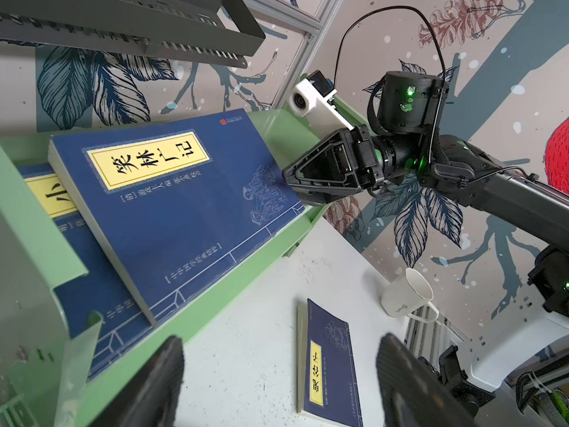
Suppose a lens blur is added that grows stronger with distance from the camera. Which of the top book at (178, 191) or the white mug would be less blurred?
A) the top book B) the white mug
A
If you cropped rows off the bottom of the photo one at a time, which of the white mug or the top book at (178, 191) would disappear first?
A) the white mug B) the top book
A
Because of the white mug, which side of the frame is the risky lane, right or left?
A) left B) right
B
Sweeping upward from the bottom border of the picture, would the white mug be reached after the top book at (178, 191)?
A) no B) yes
A
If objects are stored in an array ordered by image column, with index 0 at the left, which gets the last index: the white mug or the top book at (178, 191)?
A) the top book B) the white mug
B
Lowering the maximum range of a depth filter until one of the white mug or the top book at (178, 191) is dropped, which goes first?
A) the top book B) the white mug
B
